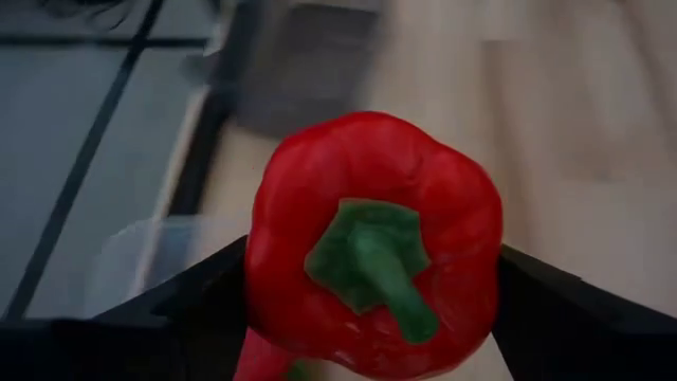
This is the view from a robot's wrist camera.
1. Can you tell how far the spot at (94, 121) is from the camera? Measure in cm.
Around 145.4 centimetres.
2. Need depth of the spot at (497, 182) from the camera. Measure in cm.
Around 27.2 centimetres.
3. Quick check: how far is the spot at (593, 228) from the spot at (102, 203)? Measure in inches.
Around 59.8 inches.
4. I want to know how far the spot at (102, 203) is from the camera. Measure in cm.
Around 129.7 centimetres.
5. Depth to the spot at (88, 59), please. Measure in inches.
Around 63.0 inches.
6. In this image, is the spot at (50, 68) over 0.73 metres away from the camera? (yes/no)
Yes.
